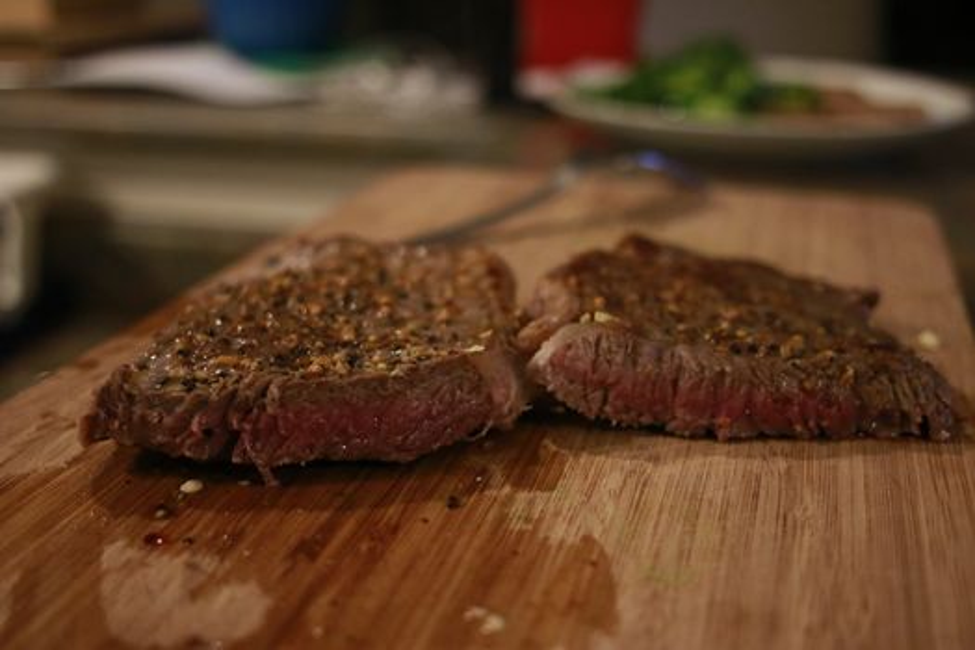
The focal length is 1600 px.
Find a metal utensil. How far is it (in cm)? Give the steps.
Pixel: (569, 181)
Edges: (409, 240), (691, 169)
Size in pixels = √((691 − 409)² + (240 − 169)²) = 291 px
Real size ≈ 9.7 cm
Depth = focal length × real size ÷ size in pixels = 1600 × 9.7 ÷ 291 = 53.3 cm
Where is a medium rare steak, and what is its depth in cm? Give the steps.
Pixel: (327, 361)
Edges: (93, 409), (513, 324)
Size in pixels = √((513 − 93)² + (409 − 324)²) = 429 px
Real size ≈ 9.7 cm
Depth = focal length × real size ÷ size in pixels = 1600 × 9.7 ÷ 429 = 36.2 cm
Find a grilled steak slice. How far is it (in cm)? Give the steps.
Pixel: (723, 351)
Edges: (530, 314), (953, 396)
Size in pixels = √((953 − 530)² + (396 − 314)²) = 431 px
Real size ≈ 10.1 cm
Depth = focal length × real size ÷ size in pixels = 1600 × 10.1 ÷ 431 = 37.5 cm
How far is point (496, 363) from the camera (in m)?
0.365
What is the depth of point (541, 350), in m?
0.373
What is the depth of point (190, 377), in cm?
35.2
